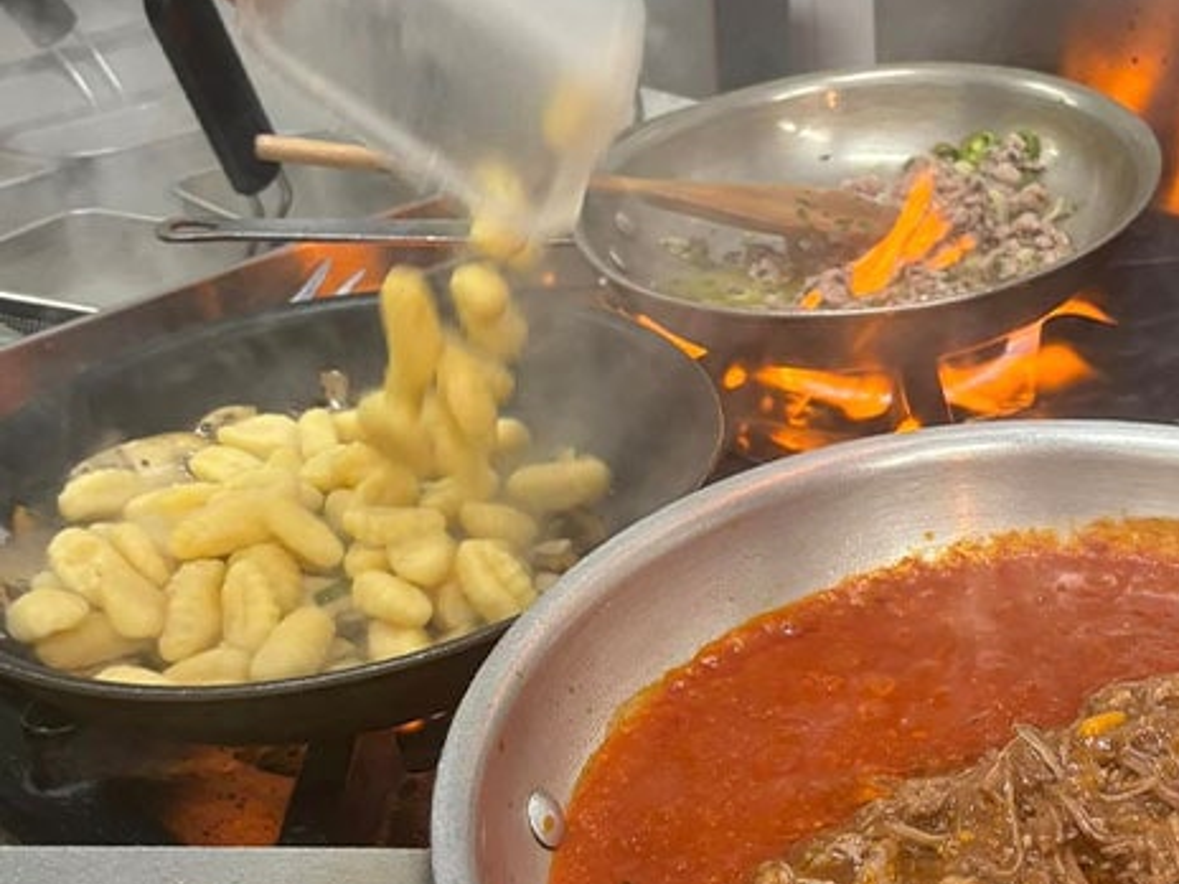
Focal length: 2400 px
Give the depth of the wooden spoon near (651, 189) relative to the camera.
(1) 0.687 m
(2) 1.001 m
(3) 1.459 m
(2) 1.001 m
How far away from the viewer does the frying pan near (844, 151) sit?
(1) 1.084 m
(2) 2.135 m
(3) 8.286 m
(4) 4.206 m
(1) 1.084 m
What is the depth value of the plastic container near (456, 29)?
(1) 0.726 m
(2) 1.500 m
(1) 0.726 m
